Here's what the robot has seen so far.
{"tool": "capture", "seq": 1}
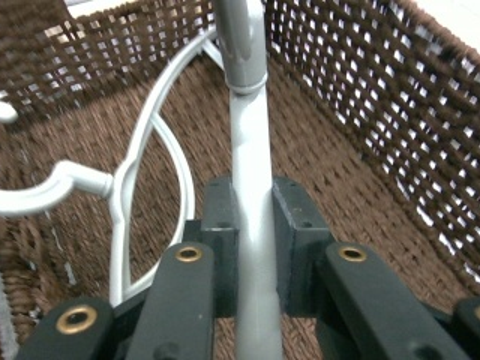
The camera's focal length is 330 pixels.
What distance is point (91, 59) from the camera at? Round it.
Estimated at 26 cm.
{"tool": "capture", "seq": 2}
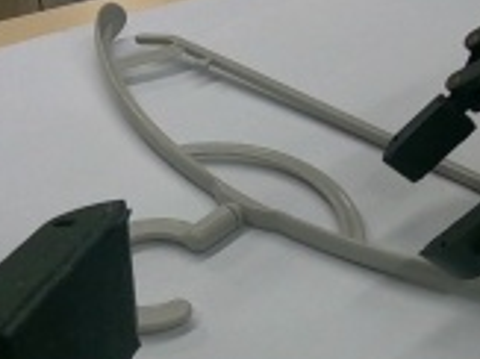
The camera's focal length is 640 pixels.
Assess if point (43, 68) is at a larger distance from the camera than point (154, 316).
Yes.
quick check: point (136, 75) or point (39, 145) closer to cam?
Point (39, 145) is the nearer one.
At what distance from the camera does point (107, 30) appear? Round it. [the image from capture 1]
Estimated at 25 cm.
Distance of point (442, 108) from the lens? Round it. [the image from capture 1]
Looks like 20 cm.
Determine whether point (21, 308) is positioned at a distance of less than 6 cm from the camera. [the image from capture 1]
No.
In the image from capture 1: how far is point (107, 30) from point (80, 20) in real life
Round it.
Somewhere around 2 cm.
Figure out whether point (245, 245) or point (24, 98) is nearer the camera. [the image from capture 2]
It looks like point (245, 245) is nearer.
